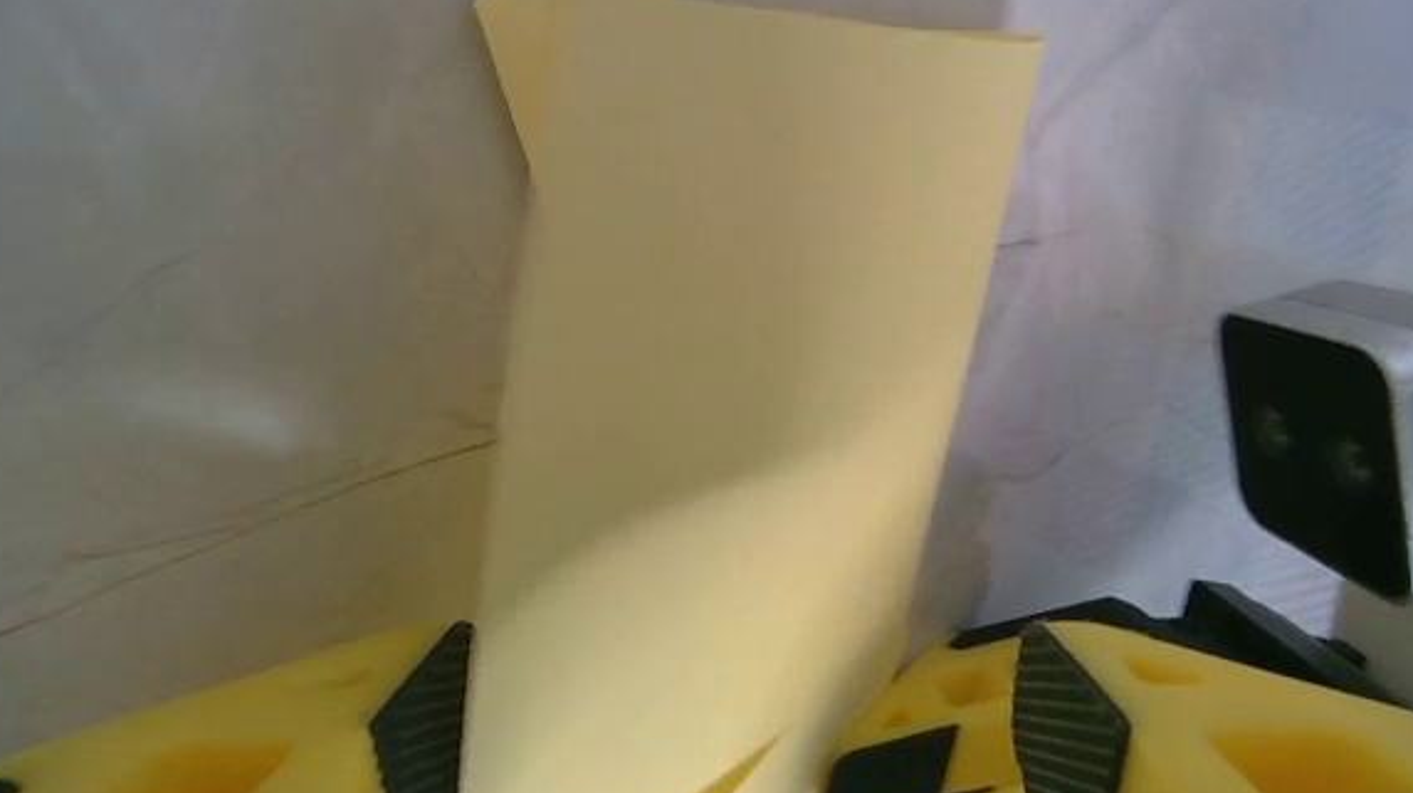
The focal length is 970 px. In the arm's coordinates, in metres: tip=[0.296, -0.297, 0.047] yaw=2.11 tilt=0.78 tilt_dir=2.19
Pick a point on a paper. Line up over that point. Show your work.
Paper: at (771, 186)
Where the gripper would land: (616, 578)
Offset right in the picture ≈ 0.028 m
Offset up in the picture ≈ 0.038 m
Picture right, in the arm's axes = (cos(yaw), sin(yaw)) = (cos(2.11), sin(2.11)) = (-0.513, 0.858)
Picture up, in the arm's axes = (-sin(yaw), cos(yaw)) = (-0.858, -0.513)
Move = offset right × picture right + offset up × picture up = 0.028 × (-0.513, 0.858) + 0.038 × (-0.858, -0.513) = (-0.047, 0.005) m
Target = tip + move = (0.296, -0.297) + (-0.047, 0.005) = (0.249, -0.292) m
Length of the move = √((-0.047)² + 0.005²) = 0.047 m
Lined up before moving (within 0.02 m)? 0.047 ≥ 0.02, so no
